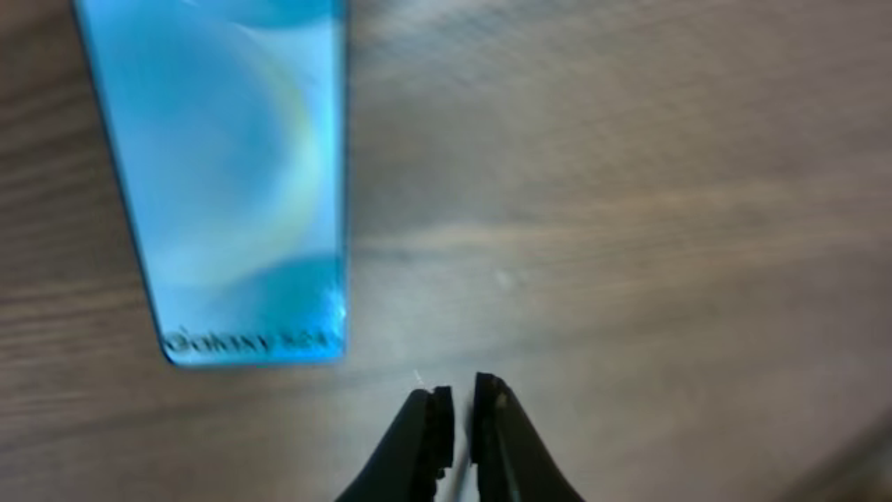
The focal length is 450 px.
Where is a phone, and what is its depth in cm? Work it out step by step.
Location: (218, 70)
Opposite edges: (118, 183), (343, 182)
Apparent size = √((343 − 118)² + (183 − 182)²) = 225 px
Actual size ≈ 7.5 cm
Distance = focal length × actual size ÷ apparent size = 450 × 7.5 ÷ 225 = 15.0 cm
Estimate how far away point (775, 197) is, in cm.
21.8
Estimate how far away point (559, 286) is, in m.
0.221
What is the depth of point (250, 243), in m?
0.172
